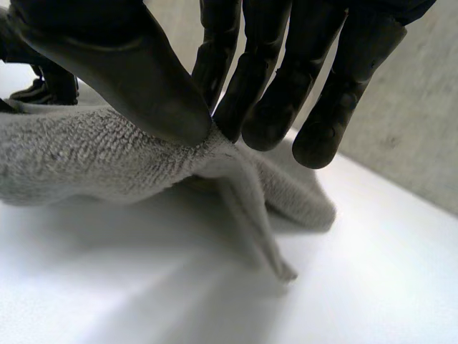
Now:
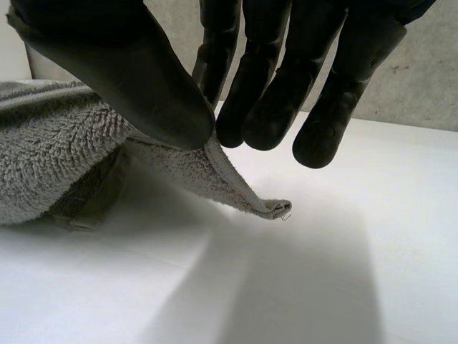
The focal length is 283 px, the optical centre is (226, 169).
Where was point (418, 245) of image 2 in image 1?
out of view
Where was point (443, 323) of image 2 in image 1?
out of view
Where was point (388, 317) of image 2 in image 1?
out of view
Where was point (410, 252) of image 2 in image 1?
out of view
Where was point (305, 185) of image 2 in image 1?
[389, 321]
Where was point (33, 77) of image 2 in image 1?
hidden
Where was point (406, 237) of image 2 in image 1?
out of view
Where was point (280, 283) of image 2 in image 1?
out of view
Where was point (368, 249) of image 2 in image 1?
out of view
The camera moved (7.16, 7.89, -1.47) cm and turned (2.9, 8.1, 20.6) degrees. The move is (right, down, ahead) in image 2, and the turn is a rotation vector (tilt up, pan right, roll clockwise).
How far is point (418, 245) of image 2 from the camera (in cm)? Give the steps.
In image 1: out of view, so can't triangulate
Depth ≈ 19.7 cm
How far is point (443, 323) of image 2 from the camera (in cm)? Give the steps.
In image 1: out of view, so can't triangulate
Depth ≈ 14.2 cm
